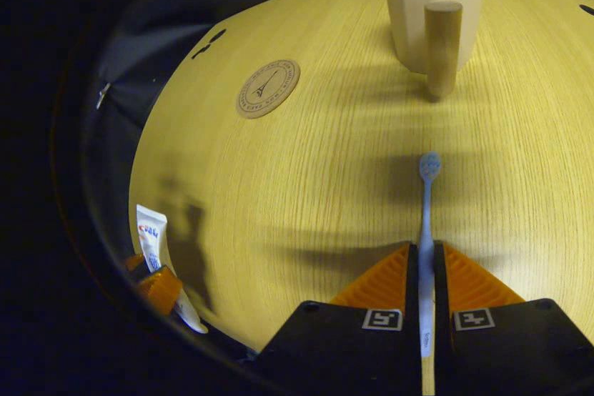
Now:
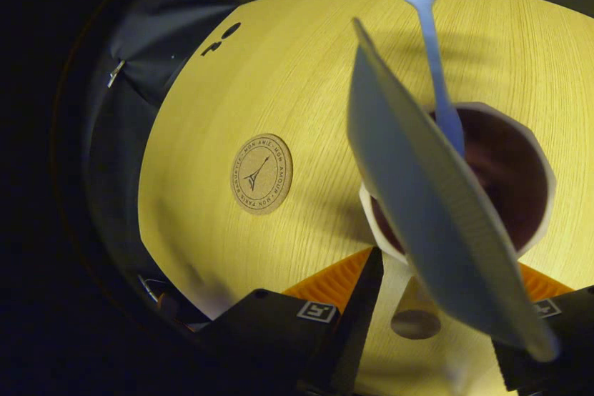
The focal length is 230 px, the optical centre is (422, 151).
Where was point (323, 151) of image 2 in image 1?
[326, 52]
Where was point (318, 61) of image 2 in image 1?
[310, 18]
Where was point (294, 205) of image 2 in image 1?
[303, 89]
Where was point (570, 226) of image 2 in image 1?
[536, 59]
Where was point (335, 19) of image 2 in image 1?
[316, 0]
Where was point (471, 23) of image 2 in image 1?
out of view
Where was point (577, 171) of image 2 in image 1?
[520, 33]
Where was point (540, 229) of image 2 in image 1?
out of view
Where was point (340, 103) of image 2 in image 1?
[335, 29]
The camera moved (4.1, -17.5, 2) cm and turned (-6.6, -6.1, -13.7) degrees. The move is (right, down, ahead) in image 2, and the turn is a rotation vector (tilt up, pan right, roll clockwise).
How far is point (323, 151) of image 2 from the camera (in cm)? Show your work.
Same point in image 1: (326, 52)
Lens distortion: too large to triangulate
Estimated depth ≈ 19.8 cm
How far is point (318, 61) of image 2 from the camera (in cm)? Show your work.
Same point in image 1: (310, 18)
Lens distortion: too large to triangulate
Estimated depth ≈ 23.2 cm
